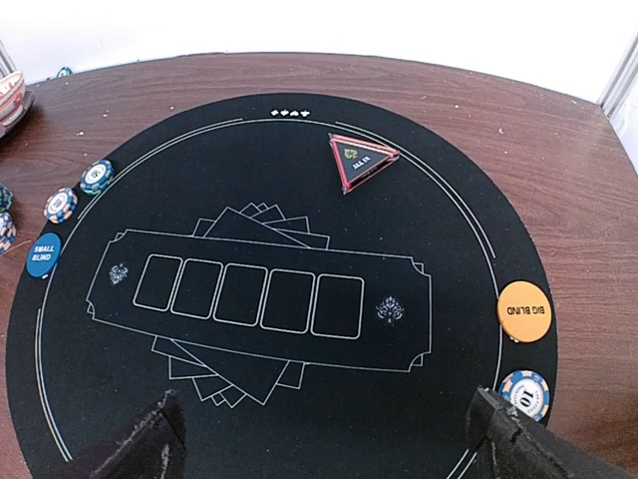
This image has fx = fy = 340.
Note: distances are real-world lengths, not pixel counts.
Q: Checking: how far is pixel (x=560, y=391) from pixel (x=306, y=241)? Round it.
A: about 23 centimetres
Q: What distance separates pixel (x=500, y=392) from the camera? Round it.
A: about 19 centimetres
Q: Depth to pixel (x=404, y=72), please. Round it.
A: about 39 centimetres
